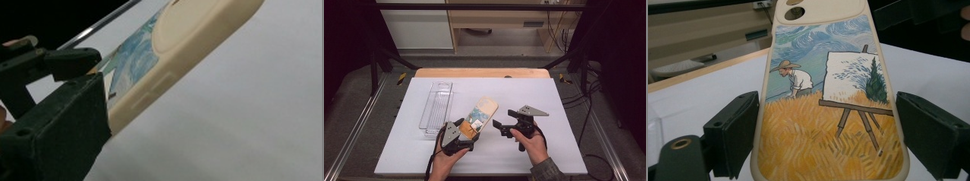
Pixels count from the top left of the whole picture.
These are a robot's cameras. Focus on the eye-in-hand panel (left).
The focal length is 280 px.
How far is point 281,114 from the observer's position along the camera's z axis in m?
0.254

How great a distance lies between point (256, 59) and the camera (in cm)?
32.0

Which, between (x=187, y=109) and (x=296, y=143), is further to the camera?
(x=187, y=109)

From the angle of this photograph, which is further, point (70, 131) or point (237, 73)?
point (237, 73)

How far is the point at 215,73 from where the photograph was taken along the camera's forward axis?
333 millimetres

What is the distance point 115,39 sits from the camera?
0.497 m

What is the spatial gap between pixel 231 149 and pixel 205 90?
0.088 m

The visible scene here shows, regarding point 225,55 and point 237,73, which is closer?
point 237,73

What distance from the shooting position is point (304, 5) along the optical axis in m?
0.357

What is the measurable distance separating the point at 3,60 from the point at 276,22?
1.016 ft

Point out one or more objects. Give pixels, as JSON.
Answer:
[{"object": "case", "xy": [203, 22]}]

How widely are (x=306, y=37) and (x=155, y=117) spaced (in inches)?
7.97

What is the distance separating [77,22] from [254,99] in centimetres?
94.3

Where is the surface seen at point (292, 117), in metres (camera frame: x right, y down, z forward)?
(0.122, 0.025, 0.247)

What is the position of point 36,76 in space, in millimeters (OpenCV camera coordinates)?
(-90, -11, 221)

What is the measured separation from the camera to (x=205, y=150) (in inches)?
10.37

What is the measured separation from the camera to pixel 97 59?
0.219 metres

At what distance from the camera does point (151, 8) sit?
0.539 meters
